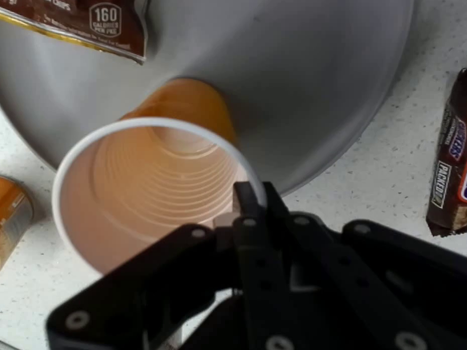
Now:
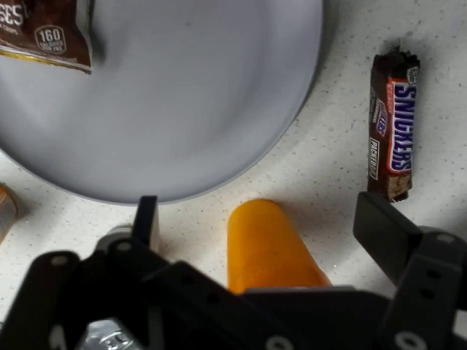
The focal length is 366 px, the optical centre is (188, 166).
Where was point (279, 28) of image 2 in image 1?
[357, 31]
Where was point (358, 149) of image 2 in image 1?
[420, 173]
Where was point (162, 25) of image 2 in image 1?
[227, 17]
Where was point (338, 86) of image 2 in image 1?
[410, 102]
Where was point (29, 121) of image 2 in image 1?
[61, 113]
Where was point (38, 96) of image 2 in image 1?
[76, 86]
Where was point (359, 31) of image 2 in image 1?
[442, 42]
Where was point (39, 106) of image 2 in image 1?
[75, 97]
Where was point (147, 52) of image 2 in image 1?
[205, 46]
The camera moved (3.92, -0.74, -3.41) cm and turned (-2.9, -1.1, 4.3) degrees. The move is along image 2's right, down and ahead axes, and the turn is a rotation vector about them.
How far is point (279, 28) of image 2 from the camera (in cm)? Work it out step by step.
Match in image 1: (357, 31)
Lens distortion: small
Corrected for the turn = (357, 31) rotated by (2.9, 1.1, -4.3) degrees = (358, -5)
Shift in x = 358 − 279 = 79 px
Pixels from centre = 358 − 188 = 170 px
Depth = (focal length × move right − pixels from centre × move ahead) / shift = (366 × 3.92 − 170 × (-3.41)) / 79 = (1434.72 − (-579.7)) / 79 = 2014.42 / 79 = 25.5 cm
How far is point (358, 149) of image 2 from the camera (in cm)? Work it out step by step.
Match in image 1: (420, 173)
Lens distortion: small
Corrected for the turn = (420, 173) rotated by (2.9, 1.1, -4.3) degrees = (430, 137)
Shift in x = 430 − 358 = 72 px
Pixels from centre = 430 − 188 = 242 px
Depth = (focal length × move right − pixels from centre × move ahead) / shift = (366 × 3.92 − 242 × (-3.41)) / 72 = (1434.72 − (-825.22)) / 72 = 2259.94 / 72 = 31.4 cm
